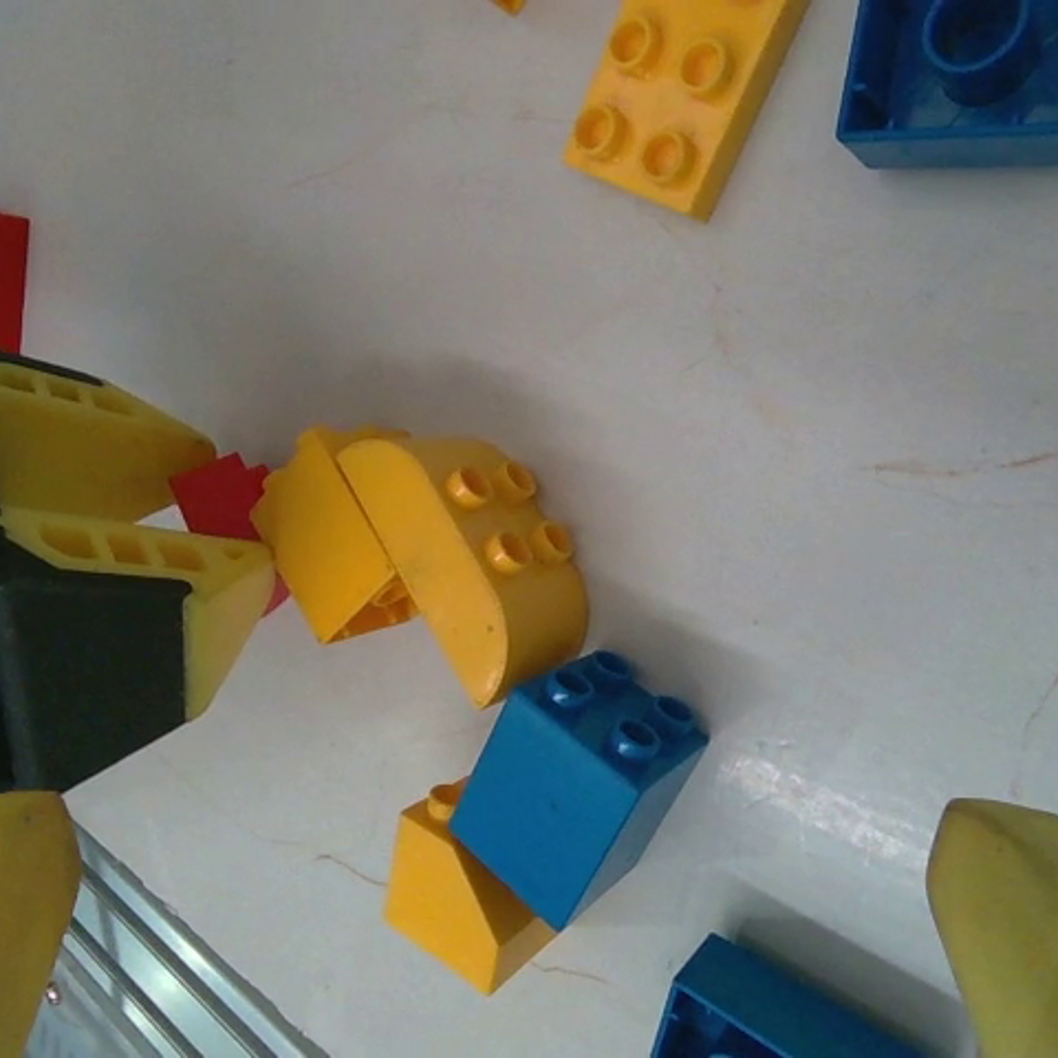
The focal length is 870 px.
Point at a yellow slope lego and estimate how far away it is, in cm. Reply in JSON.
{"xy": [463, 904], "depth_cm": 18.2}
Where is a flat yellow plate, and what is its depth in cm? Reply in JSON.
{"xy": [684, 91], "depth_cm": 15.8}
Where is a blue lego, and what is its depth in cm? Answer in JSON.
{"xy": [574, 772], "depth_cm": 16.1}
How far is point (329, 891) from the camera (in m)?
0.256
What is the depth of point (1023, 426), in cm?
14.0
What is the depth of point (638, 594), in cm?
18.5
